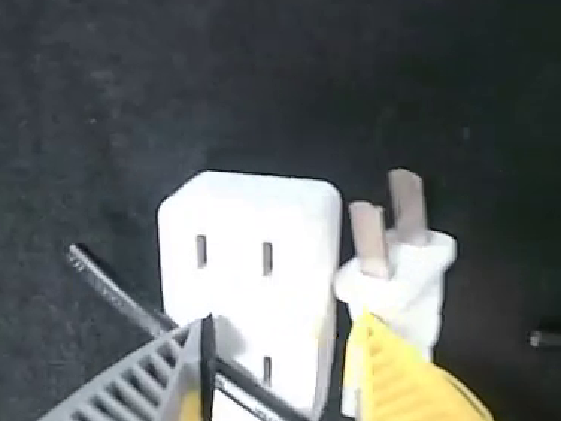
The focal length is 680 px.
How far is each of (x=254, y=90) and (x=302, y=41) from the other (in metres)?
0.01

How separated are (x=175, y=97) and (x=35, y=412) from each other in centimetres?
7.4

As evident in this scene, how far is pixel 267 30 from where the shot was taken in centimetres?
11.9

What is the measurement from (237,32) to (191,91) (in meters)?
0.01

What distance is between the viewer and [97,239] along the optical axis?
130 millimetres

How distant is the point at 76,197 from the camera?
0.13m

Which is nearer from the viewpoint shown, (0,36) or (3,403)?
(0,36)

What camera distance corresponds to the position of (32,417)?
0.14 m

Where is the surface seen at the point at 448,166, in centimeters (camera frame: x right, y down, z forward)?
(3.1, -0.8, 12.7)

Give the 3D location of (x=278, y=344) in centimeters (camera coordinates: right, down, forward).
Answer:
(0.0, 2.3, 11.7)

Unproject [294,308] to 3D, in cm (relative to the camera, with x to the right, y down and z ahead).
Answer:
(0.2, 1.7, 11.4)

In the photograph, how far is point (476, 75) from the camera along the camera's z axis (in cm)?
12.2

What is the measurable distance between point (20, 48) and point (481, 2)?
0.08 m

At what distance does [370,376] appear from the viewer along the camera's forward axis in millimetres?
112

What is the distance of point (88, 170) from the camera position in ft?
0.41

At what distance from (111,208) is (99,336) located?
0.03m

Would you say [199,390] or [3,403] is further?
[3,403]

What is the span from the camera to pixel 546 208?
0.13 metres

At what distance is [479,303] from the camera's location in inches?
5.34

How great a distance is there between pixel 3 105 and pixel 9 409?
2.57 inches
